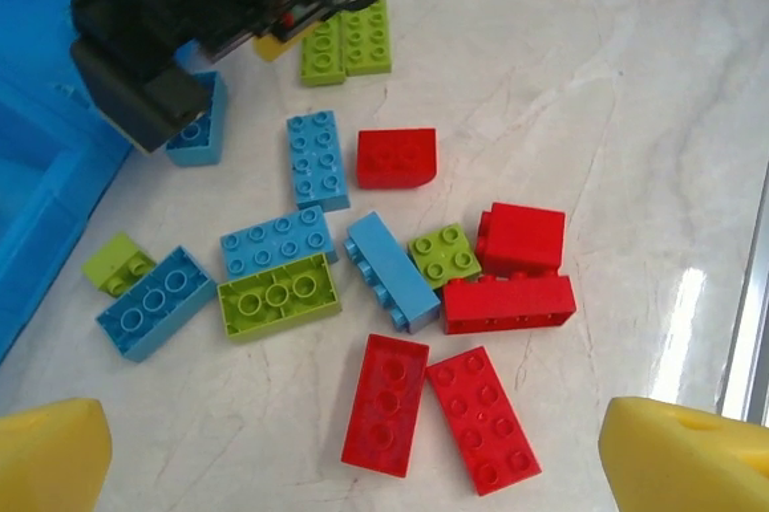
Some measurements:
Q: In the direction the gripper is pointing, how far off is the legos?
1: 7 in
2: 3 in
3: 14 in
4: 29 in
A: 1: 7 in
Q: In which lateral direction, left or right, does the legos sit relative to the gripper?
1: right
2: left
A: 1: right
